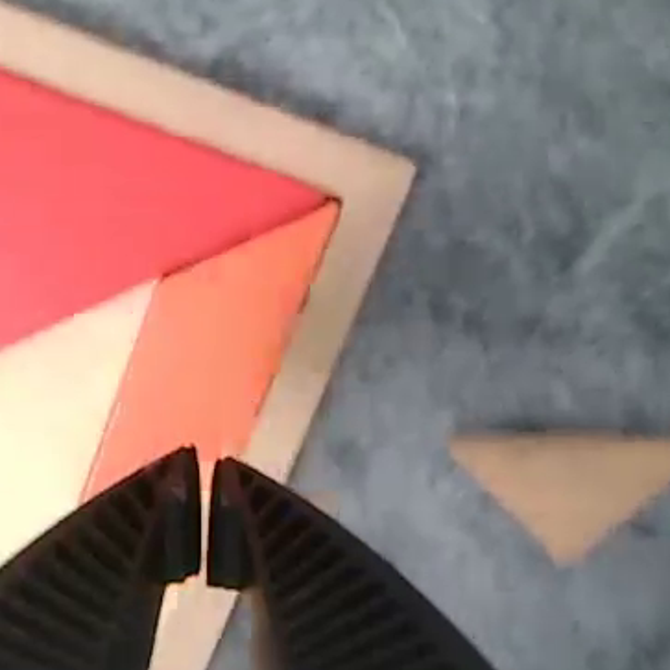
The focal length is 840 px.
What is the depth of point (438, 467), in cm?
16.6
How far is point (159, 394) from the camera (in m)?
0.152
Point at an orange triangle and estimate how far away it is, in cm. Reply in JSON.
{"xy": [216, 346], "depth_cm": 15.0}
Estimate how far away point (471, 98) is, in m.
0.146
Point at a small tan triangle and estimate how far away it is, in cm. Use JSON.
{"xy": [574, 482], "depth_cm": 15.7}
